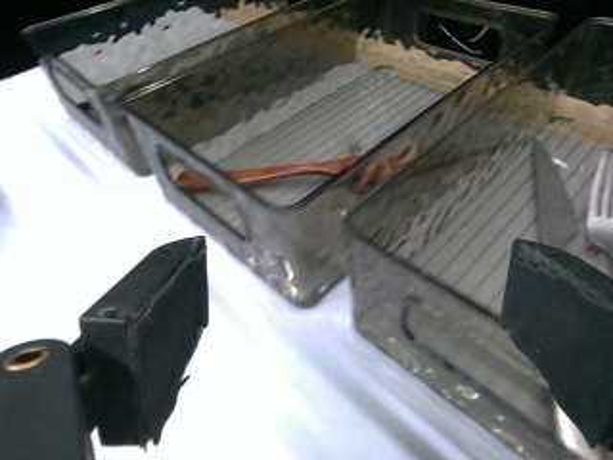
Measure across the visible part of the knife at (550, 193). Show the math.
Real span ~ 1.9 cm
Edges: (535, 195), (565, 193)
Apparent span = sqrt((565 - 535)**2 + (195 - 193)**2) = 30 px
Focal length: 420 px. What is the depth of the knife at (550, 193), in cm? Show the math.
Distance = focal length * real span / apparent span = 420 * 1.9 / 30 = 26.6 cm
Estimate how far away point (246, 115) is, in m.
0.334
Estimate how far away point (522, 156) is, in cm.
29.6
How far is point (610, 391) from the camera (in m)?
0.066
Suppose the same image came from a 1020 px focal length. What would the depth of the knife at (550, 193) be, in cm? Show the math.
Distance = focal length * real span / apparent span = 1020 * 1.9 / 30 = 64.6 cm
